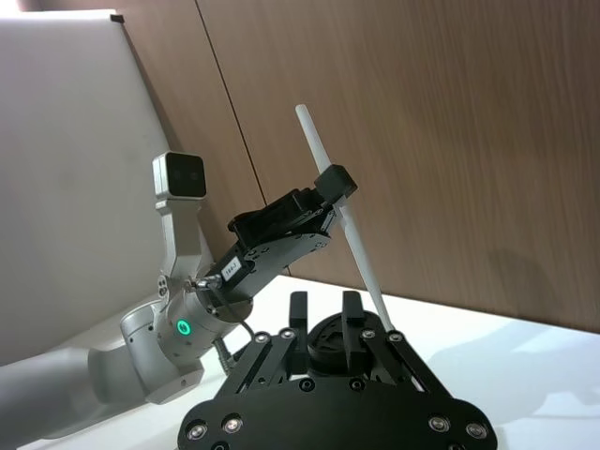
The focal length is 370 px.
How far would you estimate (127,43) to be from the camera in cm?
86.5

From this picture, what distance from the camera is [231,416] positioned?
0.350 feet

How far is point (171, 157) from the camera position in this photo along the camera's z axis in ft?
1.050

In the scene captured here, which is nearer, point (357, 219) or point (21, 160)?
point (357, 219)

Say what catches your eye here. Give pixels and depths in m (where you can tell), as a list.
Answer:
- straw (360, 263)
- wooden wall (468, 112): 0.366 m

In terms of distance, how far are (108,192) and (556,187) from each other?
87.2cm

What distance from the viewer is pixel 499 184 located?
1.232 ft

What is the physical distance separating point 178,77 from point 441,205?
60.3cm

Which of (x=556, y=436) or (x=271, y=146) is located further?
(x=271, y=146)

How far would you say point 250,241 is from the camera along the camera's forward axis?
0.251 metres

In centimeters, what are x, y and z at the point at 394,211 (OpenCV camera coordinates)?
(12.8, -1.8, 49.3)

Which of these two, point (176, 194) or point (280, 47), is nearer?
point (176, 194)

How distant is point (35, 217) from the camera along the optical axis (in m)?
0.786

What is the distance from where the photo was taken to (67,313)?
0.841 m

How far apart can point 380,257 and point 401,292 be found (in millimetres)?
62

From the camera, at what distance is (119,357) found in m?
0.340

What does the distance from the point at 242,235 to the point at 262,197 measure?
0.477 m

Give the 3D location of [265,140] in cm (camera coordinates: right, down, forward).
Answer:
(-5.6, -14.6, 63.3)
